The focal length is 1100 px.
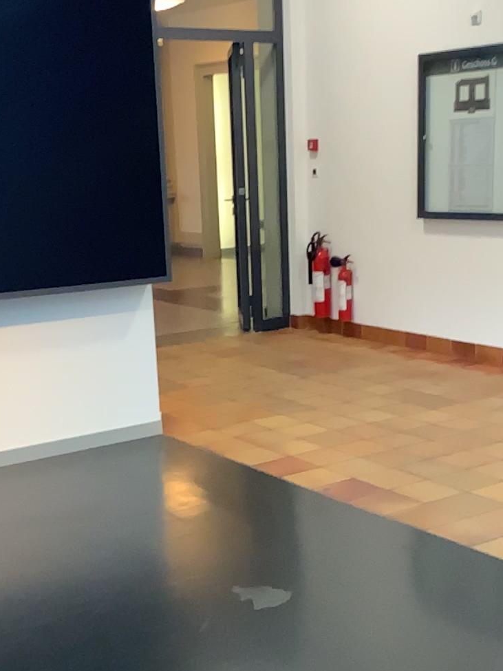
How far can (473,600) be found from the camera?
3.65 meters

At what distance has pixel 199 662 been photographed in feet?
10.7

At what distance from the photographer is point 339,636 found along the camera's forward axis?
3.41 meters

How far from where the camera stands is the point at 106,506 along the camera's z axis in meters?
4.65

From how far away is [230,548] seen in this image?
4.18 metres
